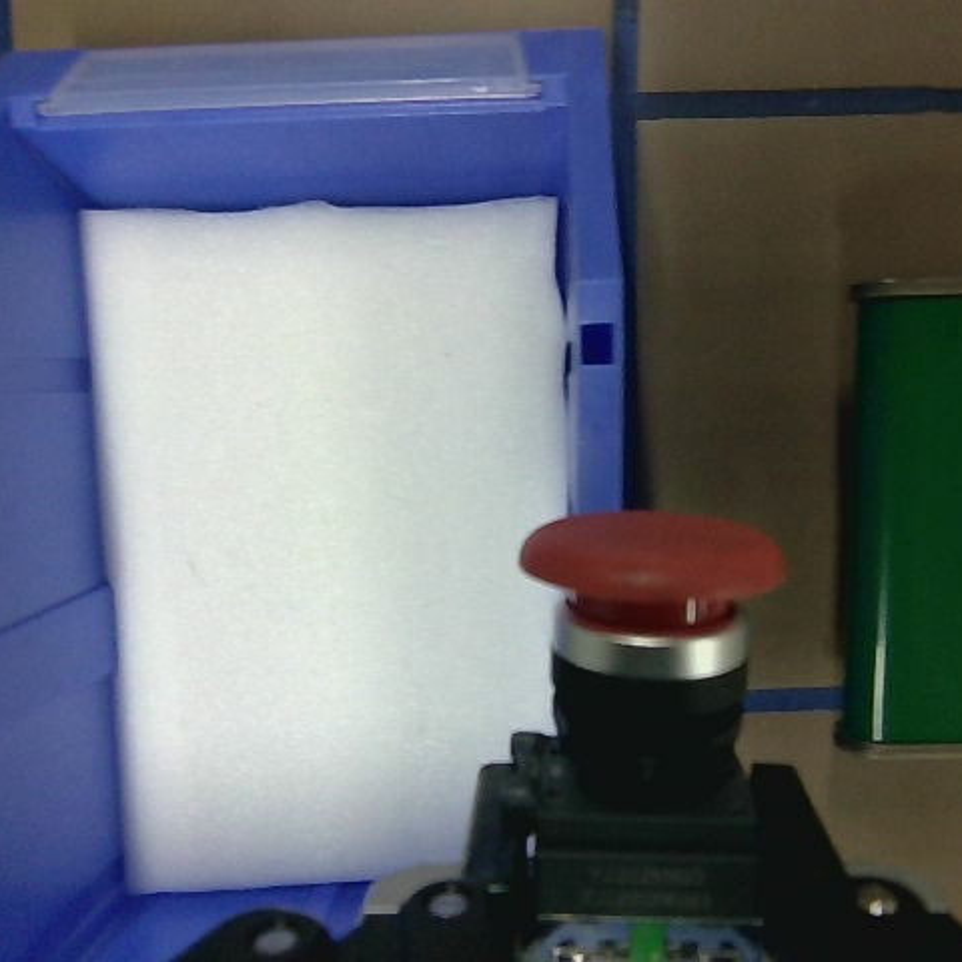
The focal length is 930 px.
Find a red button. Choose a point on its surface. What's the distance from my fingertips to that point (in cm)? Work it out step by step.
Where the fingertips would meet: at (650, 818), depth ~ 16.0 cm
Red button: at (638, 570), depth ~ 13.3 cm
Ahead = object depth - fingertip depth = 13.3 - 16.0 = -2.7 cm
Right of the fingertips ~ -0.4 cm
Down from the fingertips ~ -4.5 cm
Distance = sqrt(ahead**2 + right**2 + down**2) = sqrt((-2.7)**2 + (-0.4)**2 + (-4.5)**2) = 5.3 cm
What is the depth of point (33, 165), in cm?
30.8
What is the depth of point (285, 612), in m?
0.353
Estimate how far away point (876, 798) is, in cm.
39.2
